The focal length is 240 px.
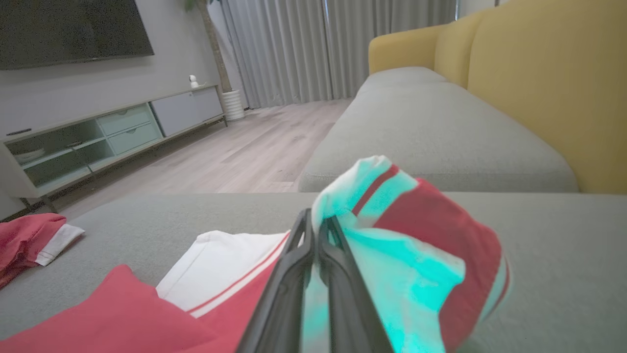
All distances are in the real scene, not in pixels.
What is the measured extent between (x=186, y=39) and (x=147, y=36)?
0.575 meters

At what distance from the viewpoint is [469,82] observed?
1.192 metres

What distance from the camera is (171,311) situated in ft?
0.592

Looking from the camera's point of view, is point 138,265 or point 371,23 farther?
point 371,23

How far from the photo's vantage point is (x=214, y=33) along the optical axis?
9.657 feet

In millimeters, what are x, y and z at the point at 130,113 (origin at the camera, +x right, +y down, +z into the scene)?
(-1459, -663, 1879)

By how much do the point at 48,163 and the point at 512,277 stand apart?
7.632ft

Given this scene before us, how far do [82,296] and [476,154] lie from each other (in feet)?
2.107

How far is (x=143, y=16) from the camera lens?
7.354 ft

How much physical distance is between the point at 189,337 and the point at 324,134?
196.2 cm

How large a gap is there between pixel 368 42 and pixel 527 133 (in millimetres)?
3114

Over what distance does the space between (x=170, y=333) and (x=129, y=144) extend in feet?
7.414

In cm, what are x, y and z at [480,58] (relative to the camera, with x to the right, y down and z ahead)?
(72.6, -60.0, 102.5)

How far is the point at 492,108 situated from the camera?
743mm

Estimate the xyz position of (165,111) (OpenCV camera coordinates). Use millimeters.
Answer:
(-1338, -765, 2151)

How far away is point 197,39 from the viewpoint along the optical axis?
9.374 ft

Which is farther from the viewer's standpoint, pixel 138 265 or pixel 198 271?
pixel 138 265

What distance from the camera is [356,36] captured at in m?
3.061

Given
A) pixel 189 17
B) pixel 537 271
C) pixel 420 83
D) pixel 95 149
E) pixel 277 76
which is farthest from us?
pixel 277 76

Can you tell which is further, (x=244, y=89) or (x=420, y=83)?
(x=244, y=89)

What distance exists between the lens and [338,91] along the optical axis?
3.467 m

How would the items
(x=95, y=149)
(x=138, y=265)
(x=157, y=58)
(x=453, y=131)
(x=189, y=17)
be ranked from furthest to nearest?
(x=189, y=17) → (x=157, y=58) → (x=95, y=149) → (x=453, y=131) → (x=138, y=265)

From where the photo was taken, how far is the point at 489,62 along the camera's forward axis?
92.3 centimetres
